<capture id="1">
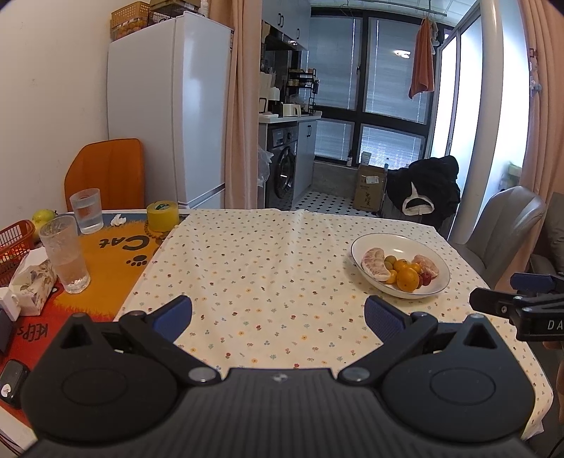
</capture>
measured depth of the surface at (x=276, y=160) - 1.92 m
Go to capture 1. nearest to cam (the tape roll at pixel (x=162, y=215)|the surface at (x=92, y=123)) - The tape roll at pixel (x=162, y=215)
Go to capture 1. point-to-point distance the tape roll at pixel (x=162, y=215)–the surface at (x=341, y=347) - 0.48 m
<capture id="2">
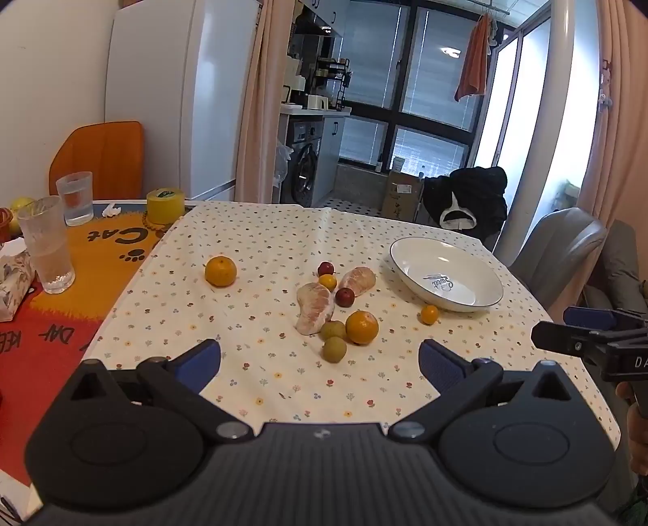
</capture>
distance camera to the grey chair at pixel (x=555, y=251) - 1.03 m
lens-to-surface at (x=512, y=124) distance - 1.54 m
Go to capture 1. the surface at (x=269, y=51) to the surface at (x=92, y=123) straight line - 2.20 m
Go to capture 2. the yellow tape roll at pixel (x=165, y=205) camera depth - 0.52 m
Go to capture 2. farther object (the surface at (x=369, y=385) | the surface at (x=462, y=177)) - The surface at (x=462, y=177)
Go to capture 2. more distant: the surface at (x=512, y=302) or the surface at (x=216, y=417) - The surface at (x=512, y=302)
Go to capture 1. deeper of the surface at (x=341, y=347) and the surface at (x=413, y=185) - The surface at (x=413, y=185)
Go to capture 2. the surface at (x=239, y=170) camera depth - 1.28 m
